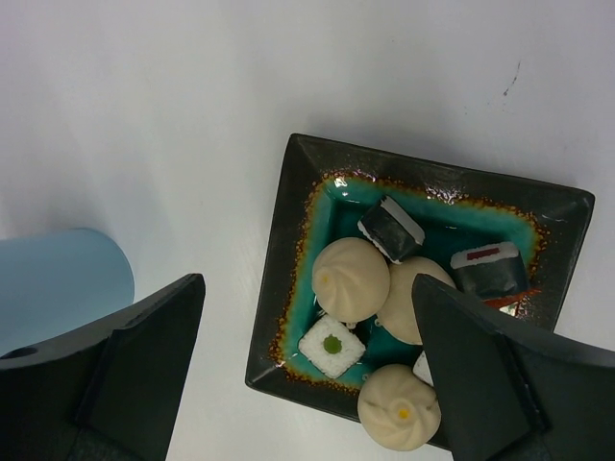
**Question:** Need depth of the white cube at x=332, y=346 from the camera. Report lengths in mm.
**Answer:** approximately 280 millimetres

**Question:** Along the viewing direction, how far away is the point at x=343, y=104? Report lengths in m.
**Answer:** approximately 0.286 metres

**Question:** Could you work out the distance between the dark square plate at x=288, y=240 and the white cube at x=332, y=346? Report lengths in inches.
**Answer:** approximately 3.4 inches

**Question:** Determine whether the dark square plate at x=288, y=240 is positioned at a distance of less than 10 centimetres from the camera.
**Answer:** no

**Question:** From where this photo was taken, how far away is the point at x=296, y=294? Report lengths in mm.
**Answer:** approximately 298 millimetres

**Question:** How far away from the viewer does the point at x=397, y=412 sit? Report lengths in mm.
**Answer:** approximately 256 millimetres

